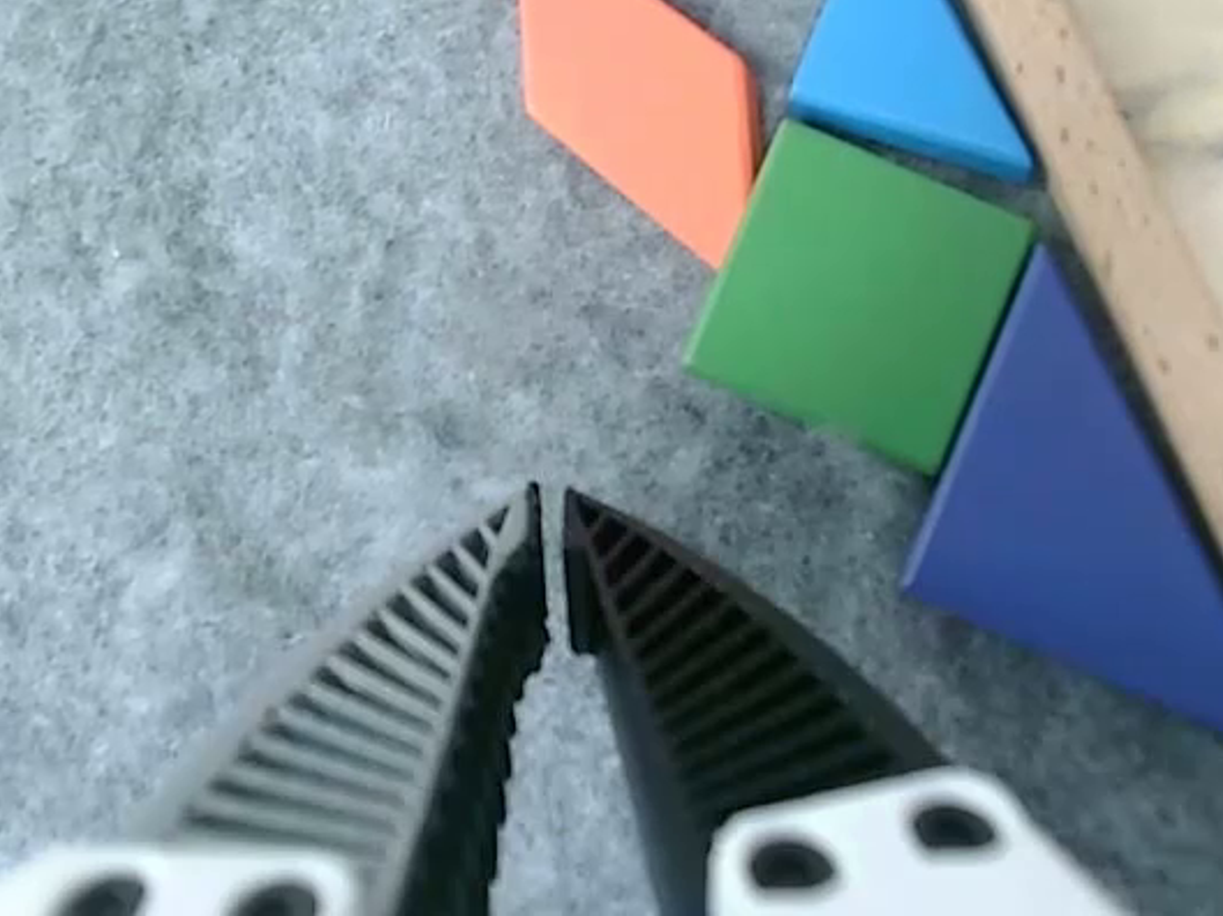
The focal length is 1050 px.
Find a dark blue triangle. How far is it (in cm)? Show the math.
Position in the image: (1085, 503)
Edge pixels: (960, 614), (1181, 497)
Apparent span = sqrt((1181 - 960)^2 + (614 - 497)^2) = 250 px
Actual span: about 2.7 cm
Depth = focal length * actual span / apparent span = 1050 * 2.7 / 250 = 11.3 cm
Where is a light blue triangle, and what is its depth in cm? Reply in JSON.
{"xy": [905, 49], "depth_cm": 12.5}
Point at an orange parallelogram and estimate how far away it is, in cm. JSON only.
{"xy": [634, 82], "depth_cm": 13.0}
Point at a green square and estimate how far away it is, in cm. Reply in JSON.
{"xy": [870, 292], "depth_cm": 12.1}
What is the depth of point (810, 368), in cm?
12.2
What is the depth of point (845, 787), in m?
0.082
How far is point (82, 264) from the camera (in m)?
0.154
